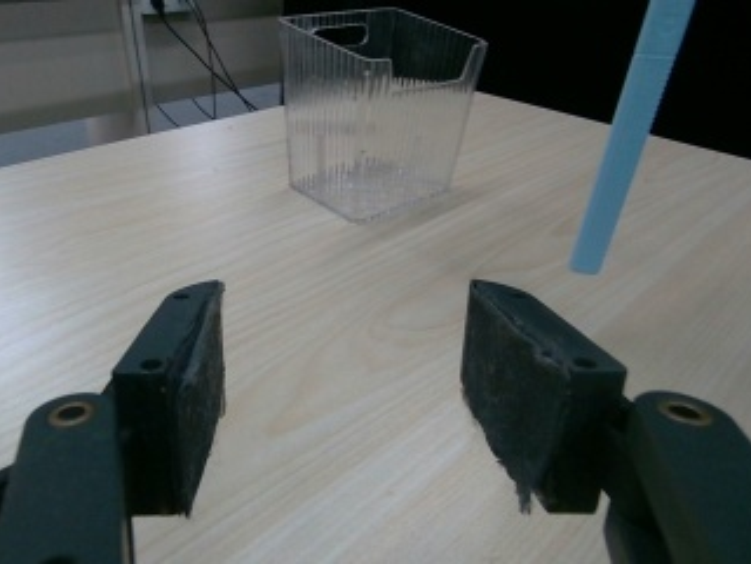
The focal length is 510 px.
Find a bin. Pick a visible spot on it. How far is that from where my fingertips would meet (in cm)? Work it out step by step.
Where the fingertips would meet: at (348, 316), depth ≈ 11.4 cm
Bin: at (376, 111), depth ≈ 29.7 cm
Ahead = object depth - fingertip depth = 29.7 - 11.4 = 18.3 cm
Right of the fingertips ≈ 3.2 cm
Down from the fingertips ≈ -10.7 cm
Total distance = sqrt(ahead^2 + right^2 + down^2) = sqrt(18.3^2 + 3.2^2 + (-10.7)^2) = 21.4 cm
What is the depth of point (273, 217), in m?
0.350
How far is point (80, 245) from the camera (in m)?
0.313
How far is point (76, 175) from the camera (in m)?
0.401
